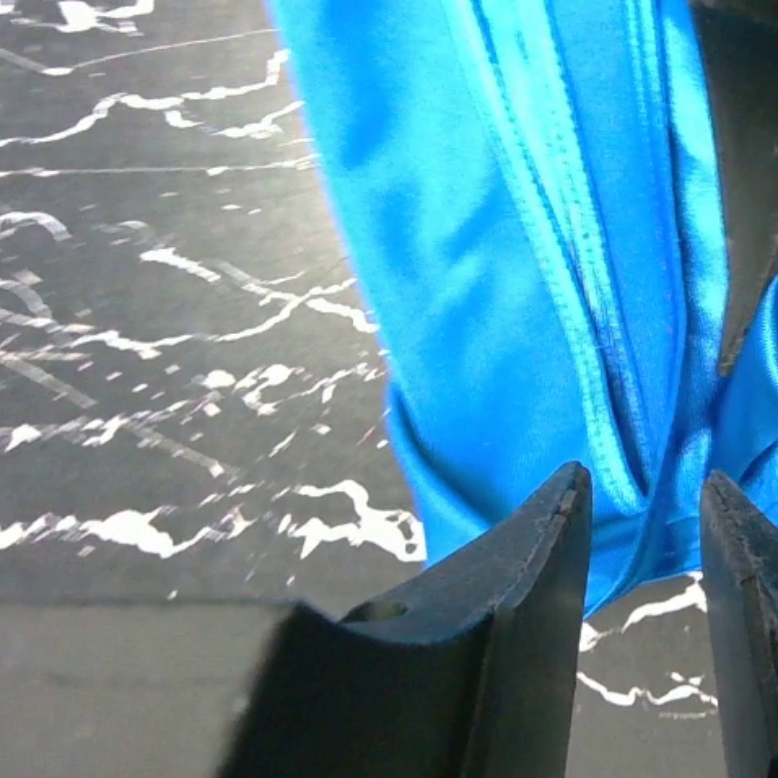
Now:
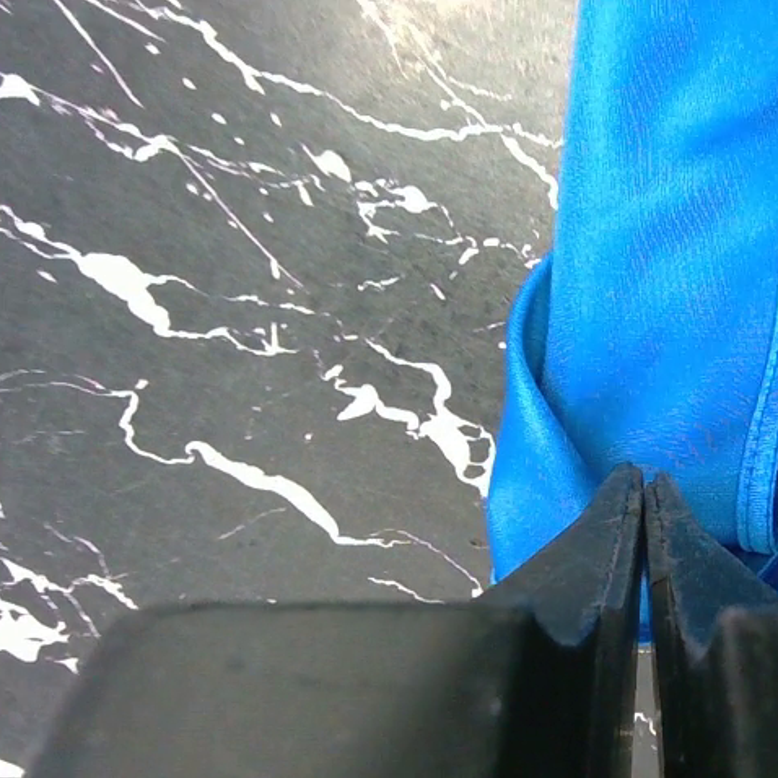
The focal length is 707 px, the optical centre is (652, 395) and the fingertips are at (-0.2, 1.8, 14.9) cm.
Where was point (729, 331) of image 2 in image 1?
[541, 363]
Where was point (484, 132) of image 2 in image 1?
[297, 305]
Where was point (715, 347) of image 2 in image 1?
[537, 379]
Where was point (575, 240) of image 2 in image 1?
[399, 348]
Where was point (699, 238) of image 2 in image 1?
[488, 312]
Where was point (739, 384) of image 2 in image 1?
[567, 400]
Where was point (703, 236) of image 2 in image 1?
[491, 310]
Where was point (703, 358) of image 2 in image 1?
[532, 391]
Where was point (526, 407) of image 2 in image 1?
[417, 479]
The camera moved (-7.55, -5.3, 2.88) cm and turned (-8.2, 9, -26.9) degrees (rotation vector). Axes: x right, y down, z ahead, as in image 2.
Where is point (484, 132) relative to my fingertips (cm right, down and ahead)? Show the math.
In image 1: (297, 305)
Lens distortion: small
Corrected for the turn = (297, 305) rotated by (8.2, -9, 26.9) degrees = (247, -14)
Parallax in x = 247 - 484 = -237 px
Pixels from centre = 247 - 652 = -405 px
Depth = (focal length · move right - pixels from centre · move ahead) / parallax = (707 · (-7.55) - (-405) · 2.88) / (-237) = (-5337.85 - (-1166.4)) / (-237) = -4171.45 / (-237) = 17.6 cm
Right of the camera = (x - centre x) · depth / focal length = (484 - 652) · 17.6 / 707 = -4.2 cm
Down from the camera = (y - centre y) · depth / focal length = (132 - 395) · 17.6 / 707 = -6.5 cm
Offset = (right, down, depth) - fingertips = (-4.2, -6.5, 17.6) - (-0.2, 1.8, 14.9) = (-4.0, -8.3, 2.7) cm
Would closing now pinch that exact spot? no
